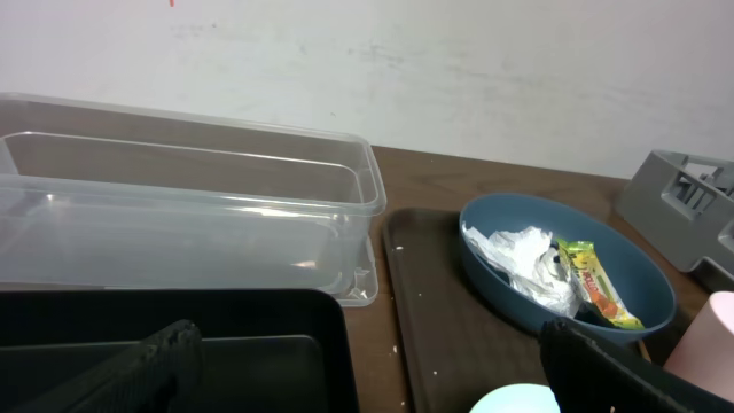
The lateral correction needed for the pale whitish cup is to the right.
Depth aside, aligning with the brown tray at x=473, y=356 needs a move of 3.3 in to the right and 6.5 in down.
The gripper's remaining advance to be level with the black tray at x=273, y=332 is 5.4 in.
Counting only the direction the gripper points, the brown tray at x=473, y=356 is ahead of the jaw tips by 5.7 in.
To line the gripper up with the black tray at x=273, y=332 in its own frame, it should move 2.8 in to the left and 5.3 in down.
